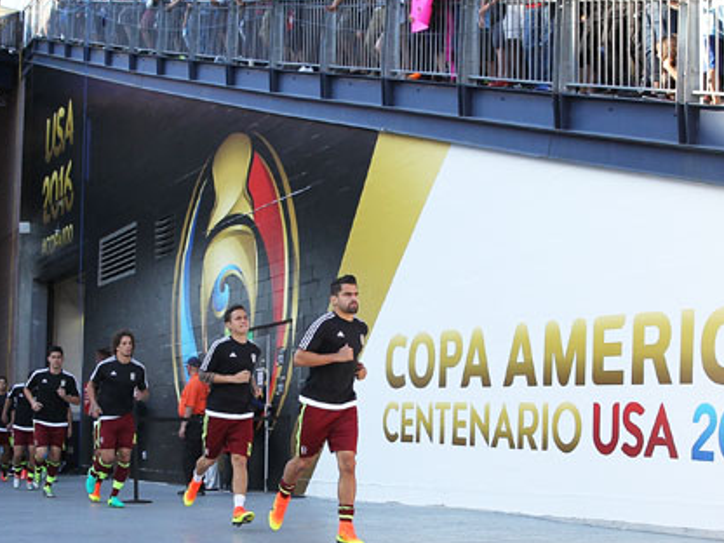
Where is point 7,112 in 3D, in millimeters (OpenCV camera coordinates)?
(-8408, -3782, 30008)

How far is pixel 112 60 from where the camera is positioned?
889 inches

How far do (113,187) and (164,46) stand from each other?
3833mm

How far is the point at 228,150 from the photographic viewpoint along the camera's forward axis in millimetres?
18245

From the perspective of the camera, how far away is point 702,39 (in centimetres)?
1037

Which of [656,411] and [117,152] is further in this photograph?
[117,152]

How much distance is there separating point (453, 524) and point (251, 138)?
8.22 meters

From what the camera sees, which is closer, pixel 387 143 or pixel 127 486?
pixel 387 143

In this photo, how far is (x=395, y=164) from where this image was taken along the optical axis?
46.2 feet

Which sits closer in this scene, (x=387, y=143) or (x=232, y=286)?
(x=387, y=143)

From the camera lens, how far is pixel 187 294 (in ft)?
63.7

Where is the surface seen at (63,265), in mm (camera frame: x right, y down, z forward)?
(-6163, -126, 26109)

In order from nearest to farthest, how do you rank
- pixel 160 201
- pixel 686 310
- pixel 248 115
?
pixel 686 310
pixel 248 115
pixel 160 201

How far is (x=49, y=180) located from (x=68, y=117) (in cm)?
188

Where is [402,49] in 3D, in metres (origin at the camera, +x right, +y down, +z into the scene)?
(0.45, -2.43, 14.00)

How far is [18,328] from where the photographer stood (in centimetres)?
2795

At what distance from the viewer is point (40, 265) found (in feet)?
90.1

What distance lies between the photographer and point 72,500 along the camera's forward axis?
1523cm

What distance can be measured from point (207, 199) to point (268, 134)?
7.54 feet

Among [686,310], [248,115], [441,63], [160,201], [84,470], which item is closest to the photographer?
[686,310]

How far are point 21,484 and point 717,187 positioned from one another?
517 inches

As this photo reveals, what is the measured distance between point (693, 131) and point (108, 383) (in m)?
6.80

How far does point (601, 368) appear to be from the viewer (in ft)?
35.6
